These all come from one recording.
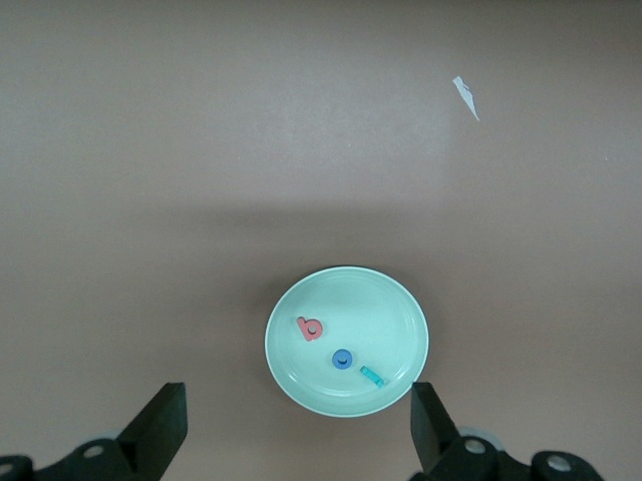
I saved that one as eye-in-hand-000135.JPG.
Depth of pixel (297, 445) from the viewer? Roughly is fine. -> about 21 in
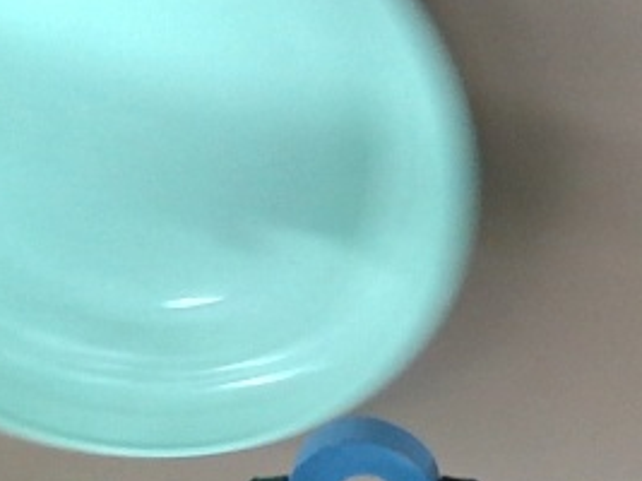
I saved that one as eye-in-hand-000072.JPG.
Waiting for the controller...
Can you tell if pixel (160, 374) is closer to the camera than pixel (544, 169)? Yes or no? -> no
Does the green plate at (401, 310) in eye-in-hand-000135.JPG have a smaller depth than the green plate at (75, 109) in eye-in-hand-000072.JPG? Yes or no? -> no
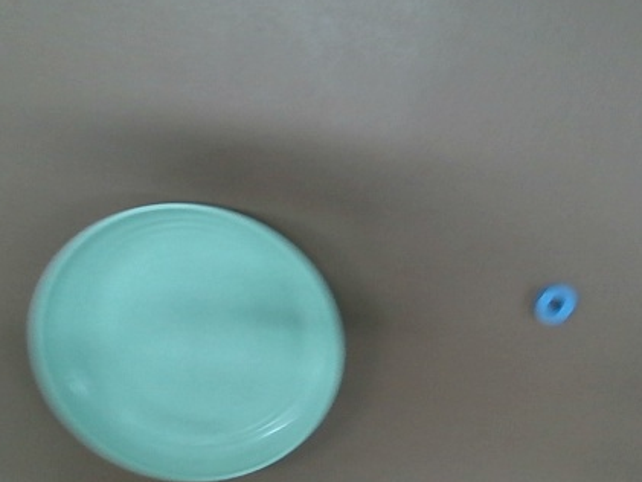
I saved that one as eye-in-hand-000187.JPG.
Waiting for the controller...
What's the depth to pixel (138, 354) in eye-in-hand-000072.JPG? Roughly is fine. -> about 12 in
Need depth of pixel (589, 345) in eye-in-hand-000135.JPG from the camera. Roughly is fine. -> about 20 in
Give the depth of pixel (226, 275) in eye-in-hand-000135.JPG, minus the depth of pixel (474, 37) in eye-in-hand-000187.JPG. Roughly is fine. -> 5 in
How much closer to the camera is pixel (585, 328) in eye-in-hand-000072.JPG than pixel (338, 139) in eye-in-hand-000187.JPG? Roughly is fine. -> 3 in
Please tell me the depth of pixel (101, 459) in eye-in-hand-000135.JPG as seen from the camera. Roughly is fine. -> about 4 in
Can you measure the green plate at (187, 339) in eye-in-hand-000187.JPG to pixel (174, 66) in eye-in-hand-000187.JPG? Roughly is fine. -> about 7 in
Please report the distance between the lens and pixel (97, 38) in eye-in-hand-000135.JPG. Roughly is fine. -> about 17 in
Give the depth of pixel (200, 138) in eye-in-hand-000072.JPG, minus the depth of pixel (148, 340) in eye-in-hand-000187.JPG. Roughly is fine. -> -5 in
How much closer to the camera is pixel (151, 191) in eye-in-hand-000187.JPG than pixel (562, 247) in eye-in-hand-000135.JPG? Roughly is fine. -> 4 in
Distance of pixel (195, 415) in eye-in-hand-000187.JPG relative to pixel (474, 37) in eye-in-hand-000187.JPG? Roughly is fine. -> about 12 in
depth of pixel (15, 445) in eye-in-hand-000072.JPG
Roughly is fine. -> about 14 in
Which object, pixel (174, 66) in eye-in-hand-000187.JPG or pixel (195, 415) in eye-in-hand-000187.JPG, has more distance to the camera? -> pixel (195, 415) in eye-in-hand-000187.JPG
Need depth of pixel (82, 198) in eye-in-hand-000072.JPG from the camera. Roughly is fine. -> about 11 in
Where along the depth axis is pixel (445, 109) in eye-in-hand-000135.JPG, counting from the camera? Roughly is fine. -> about 17 in
